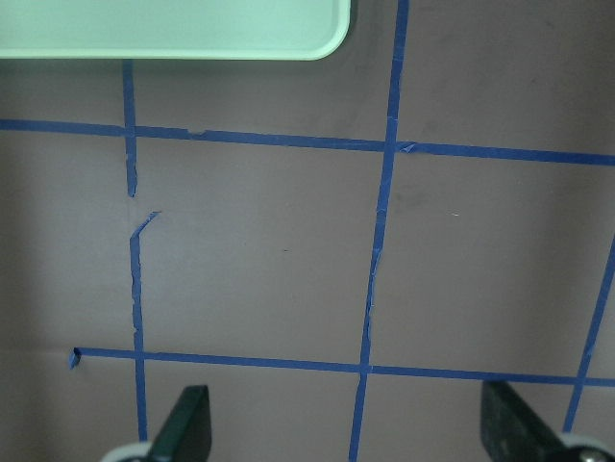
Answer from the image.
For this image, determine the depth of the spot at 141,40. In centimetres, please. 39.1 cm.
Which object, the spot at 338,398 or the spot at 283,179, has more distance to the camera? The spot at 338,398.
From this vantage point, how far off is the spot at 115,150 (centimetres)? 41.9 cm.
